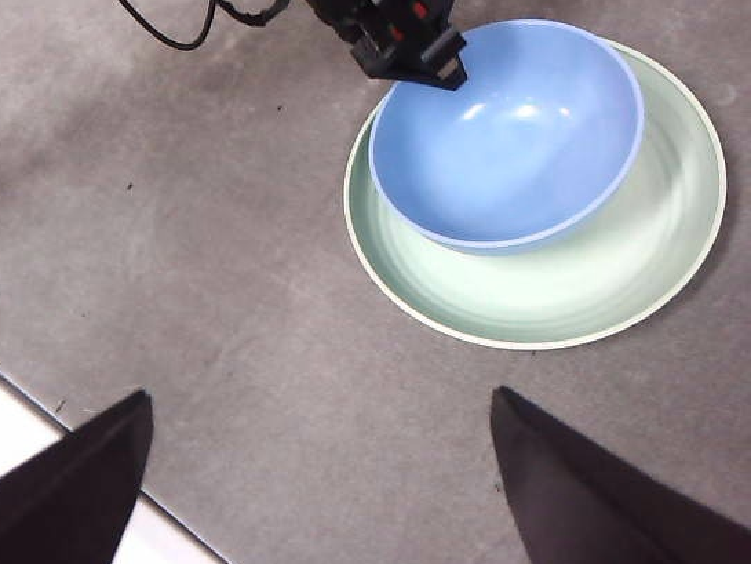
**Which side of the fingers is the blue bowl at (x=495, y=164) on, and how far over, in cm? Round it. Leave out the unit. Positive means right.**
10

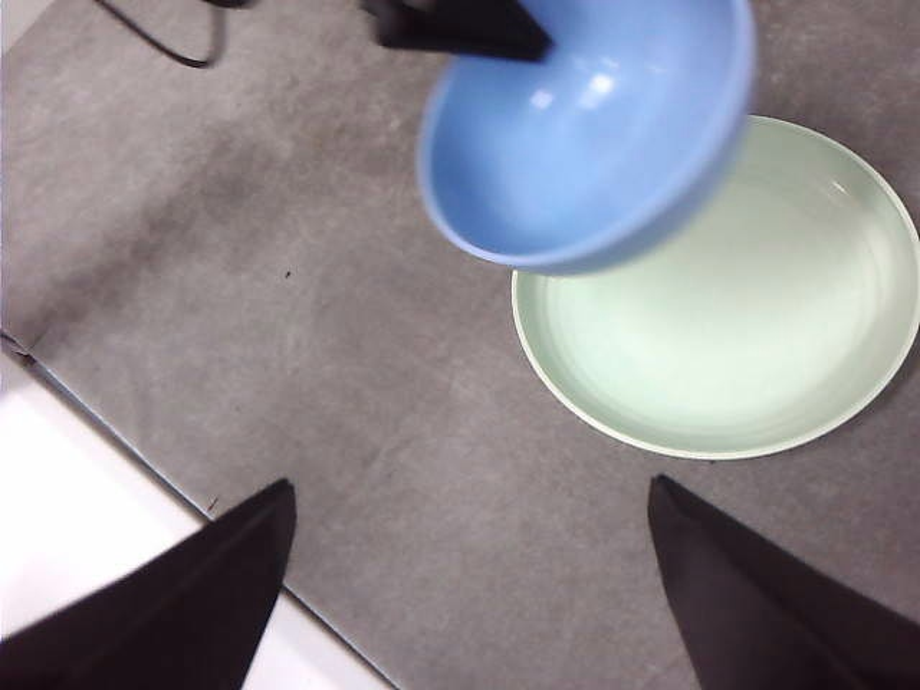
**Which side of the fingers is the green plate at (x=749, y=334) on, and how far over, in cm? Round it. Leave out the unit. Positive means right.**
14

